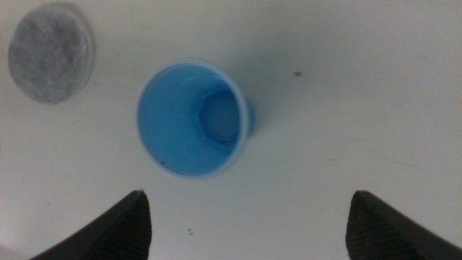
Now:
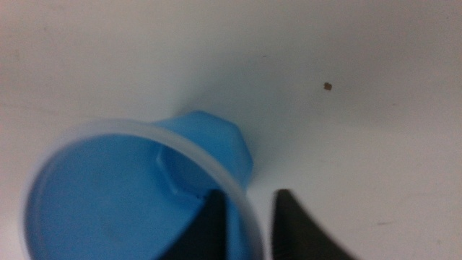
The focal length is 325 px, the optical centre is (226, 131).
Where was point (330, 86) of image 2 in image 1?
[299, 74]
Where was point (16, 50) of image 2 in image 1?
[118, 54]
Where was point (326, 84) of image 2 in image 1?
[296, 73]
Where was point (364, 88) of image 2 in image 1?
[320, 75]
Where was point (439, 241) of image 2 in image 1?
[369, 170]
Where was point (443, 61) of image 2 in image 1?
[362, 59]
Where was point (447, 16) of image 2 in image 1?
[363, 36]
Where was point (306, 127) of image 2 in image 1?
[287, 98]
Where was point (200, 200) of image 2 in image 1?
[220, 144]
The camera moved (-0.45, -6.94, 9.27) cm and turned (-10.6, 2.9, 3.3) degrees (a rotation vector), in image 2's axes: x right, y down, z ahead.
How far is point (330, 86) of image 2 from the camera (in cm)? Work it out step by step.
Same point in image 1: (299, 74)
Lens distortion: small
Without the rotation = (299, 74) rotated by (10.6, -2.9, -3.3) degrees = (280, 6)
Parallax in y = 6 - 86 = -80 px
Pixels from centre = 6 - 131 = -125 px
Depth = (focal length * move down - pixels from centre * move ahead) / parallax = (325 * (-6.94) - (-125) * 9.27) / (-80) = (-2255.5 - (-1158.75)) / (-80) = -1096.75 / (-80) = 13.7 cm
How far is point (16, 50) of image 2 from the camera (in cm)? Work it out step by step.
Same point in image 1: (118, 54)
Lens distortion: small
Without the rotation = (118, 54) rotated by (10.6, -2.9, -3.3) degrees = (85, -8)
Parallax in x = 85 - 16 = 69 px
Pixels from centre = 85 - 226 = -141 px
Depth = (focal length * move right - pixels from centre * move ahead) / parallax = (325 * (-0.45) - (-141) * 9.27) / 69 = (-146.25 - (-1307.07)) / 69 = 1160.82 / 69 = 16.8 cm
